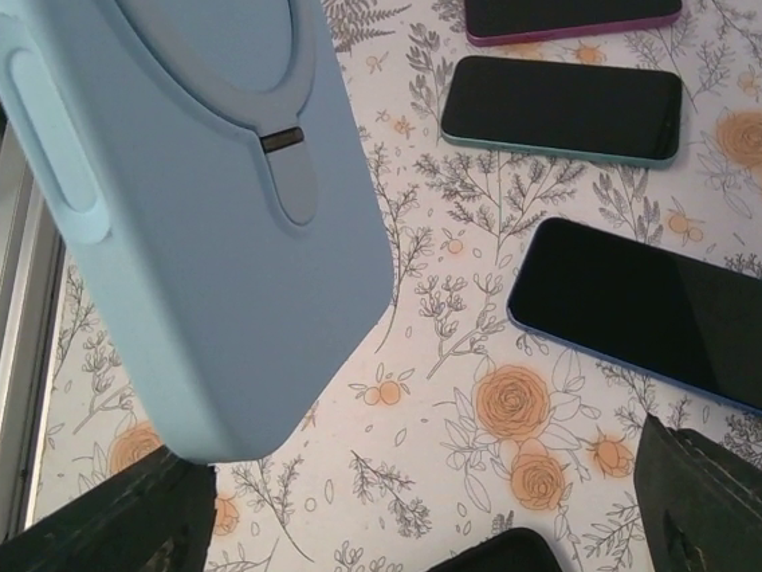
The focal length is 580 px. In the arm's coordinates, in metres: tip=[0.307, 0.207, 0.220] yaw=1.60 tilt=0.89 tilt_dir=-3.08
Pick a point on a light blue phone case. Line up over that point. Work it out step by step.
Light blue phone case: pixel (152, 36)
Spot straight below the gripper: (461, 516)
Offset right in the image ~ -0.035 m
Offset up in the image ~ 0.049 m
Image right, in the arm's axes = (cos(yaw), sin(yaw)) = (cos(1.60), sin(1.60)) = (-0.029, 1.000)
Image up, in the arm's axes = (-sin(yaw), cos(yaw)) = (-1.000, -0.029)
Move = offset right * image right + offset up * image up = -0.035 * (-0.029, 1.000) + 0.049 * (-1.000, -0.029) = (-0.048, -0.036) m
Target = tip + move = (0.307, 0.207) + (-0.048, -0.036) = (0.259, 0.171) m
Length of the move = sqrt((-0.048)**2 + (-0.036)**2) = 0.060 m
Lined up to begin with (within 0.02 m)? 0.060 >= 0.02, so no
